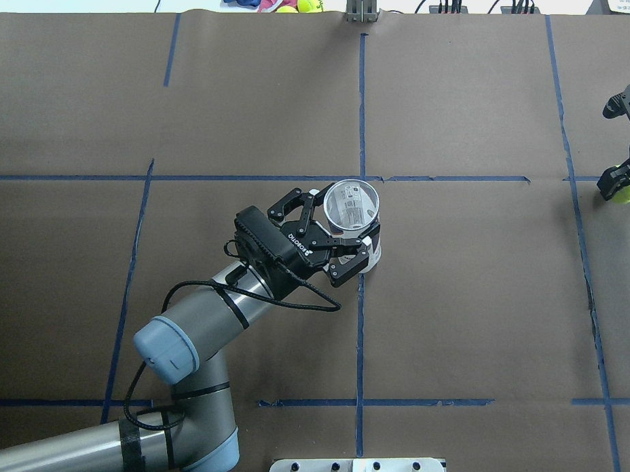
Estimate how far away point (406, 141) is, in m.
0.93
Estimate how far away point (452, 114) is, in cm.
94.7
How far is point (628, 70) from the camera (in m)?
0.99
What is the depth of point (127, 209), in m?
0.87
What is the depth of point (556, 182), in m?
0.90
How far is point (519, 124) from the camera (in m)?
0.94
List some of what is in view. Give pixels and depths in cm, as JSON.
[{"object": "aluminium frame post", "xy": [360, 5], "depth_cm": 99.1}, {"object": "spare tennis balls on desk", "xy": [308, 1], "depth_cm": 111.0}, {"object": "black cable connectors", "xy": [523, 5], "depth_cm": 112.2}]
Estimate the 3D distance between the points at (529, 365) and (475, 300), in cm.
13.6
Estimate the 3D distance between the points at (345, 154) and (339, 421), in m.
0.48
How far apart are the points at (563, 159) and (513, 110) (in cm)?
14.0
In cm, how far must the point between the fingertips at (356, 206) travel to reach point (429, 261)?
22.6
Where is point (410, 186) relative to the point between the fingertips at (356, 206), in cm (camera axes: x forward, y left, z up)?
22.2, -9.4, 5.2
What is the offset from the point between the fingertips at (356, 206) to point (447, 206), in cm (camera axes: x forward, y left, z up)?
21.1, -16.3, 1.3
